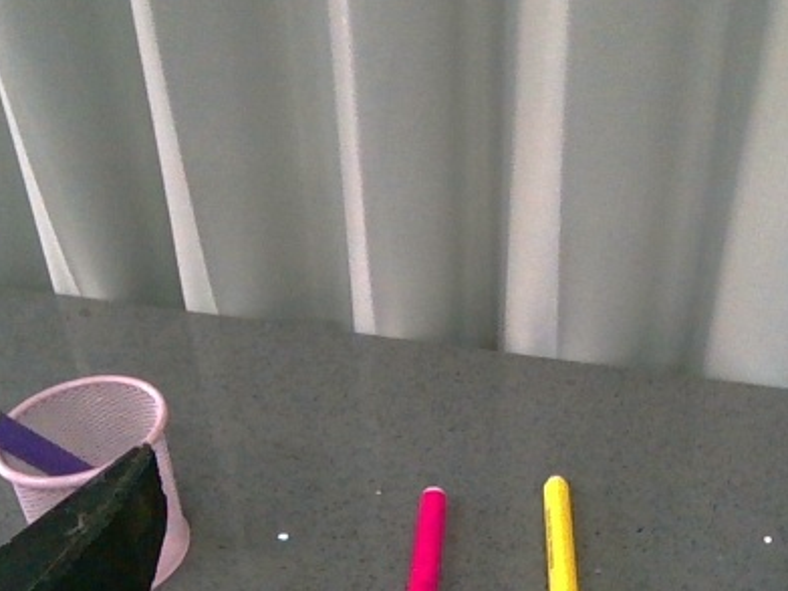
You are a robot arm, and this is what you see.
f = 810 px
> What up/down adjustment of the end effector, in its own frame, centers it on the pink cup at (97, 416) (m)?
Down: 0.235 m
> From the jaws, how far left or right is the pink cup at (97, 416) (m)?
Left: 0.199 m
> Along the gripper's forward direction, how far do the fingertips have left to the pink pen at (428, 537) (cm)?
26.0 cm
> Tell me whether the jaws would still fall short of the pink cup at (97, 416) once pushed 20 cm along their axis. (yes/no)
Yes
